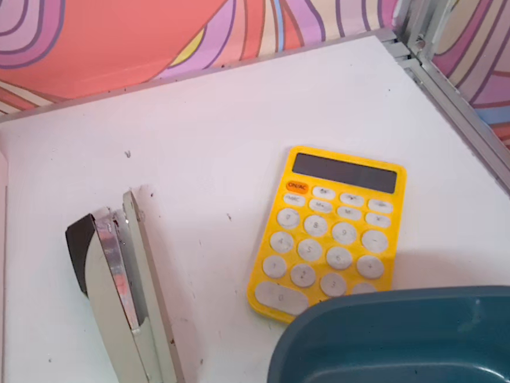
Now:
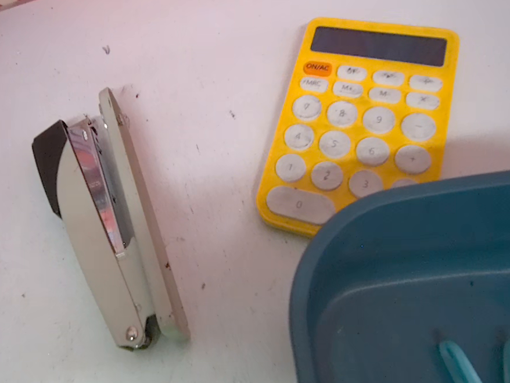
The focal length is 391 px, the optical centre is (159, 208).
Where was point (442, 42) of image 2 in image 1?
[393, 173]
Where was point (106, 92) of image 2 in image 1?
[128, 194]
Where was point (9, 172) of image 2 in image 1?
[42, 252]
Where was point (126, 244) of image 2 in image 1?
[141, 322]
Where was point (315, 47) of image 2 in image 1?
[295, 169]
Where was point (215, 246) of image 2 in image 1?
[212, 328]
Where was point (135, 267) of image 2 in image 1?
[147, 341]
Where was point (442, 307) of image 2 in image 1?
out of view
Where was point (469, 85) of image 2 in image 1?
[416, 208]
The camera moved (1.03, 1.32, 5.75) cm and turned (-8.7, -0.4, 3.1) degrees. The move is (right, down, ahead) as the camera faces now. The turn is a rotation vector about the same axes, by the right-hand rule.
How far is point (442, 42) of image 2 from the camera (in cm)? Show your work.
Same point in image 1: (393, 173)
Lens distortion: small, but non-square pixels can throw off triangulation
Estimated depth ≈ 23.4 cm
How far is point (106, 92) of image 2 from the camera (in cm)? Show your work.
Same point in image 1: (128, 194)
Lens distortion: small, but non-square pixels can throw off triangulation
Estimated depth ≈ 25.0 cm
